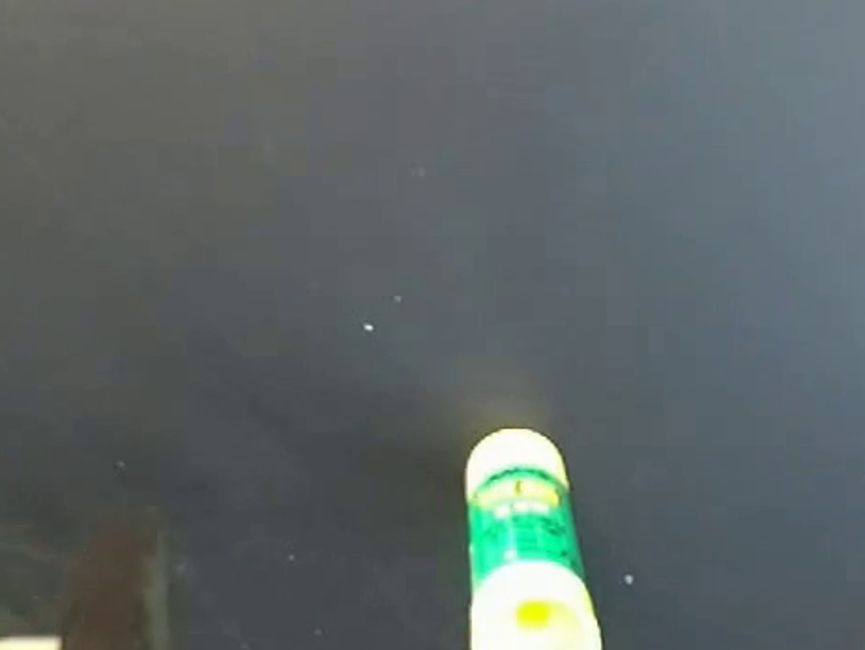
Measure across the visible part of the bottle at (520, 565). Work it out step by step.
True span: about 2.8 cm
Opposite edges: (470, 566), (581, 564)
Span in the image = sqrt((581 - 470)^2 + (566 - 564)^2) = 111 px
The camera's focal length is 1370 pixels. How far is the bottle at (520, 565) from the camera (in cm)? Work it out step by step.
Depth = focal length * true span / span in the image = 1370 * 2.8 / 111 = 34.6 cm
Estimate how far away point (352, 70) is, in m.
0.405
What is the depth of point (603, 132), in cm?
40.3
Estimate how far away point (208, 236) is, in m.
0.428
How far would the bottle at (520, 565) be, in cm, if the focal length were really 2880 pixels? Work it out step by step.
Depth = focal length * true span / span in the image = 2880 * 2.8 / 111 = 72.6 cm
